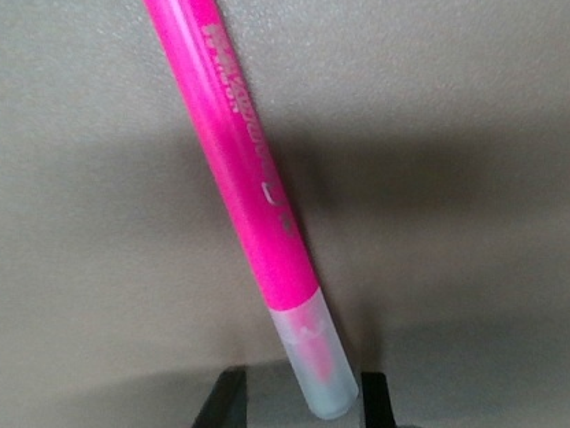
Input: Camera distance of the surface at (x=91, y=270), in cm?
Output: 15.3 centimeters
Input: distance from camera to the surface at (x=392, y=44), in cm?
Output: 13.2 centimeters
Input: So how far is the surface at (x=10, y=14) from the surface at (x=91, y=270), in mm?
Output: 68 millimeters
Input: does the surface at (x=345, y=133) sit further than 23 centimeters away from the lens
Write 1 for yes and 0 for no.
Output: 0
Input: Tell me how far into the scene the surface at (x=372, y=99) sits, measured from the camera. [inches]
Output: 5.4 inches
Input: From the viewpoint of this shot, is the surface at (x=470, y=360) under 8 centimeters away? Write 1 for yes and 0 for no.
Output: 0
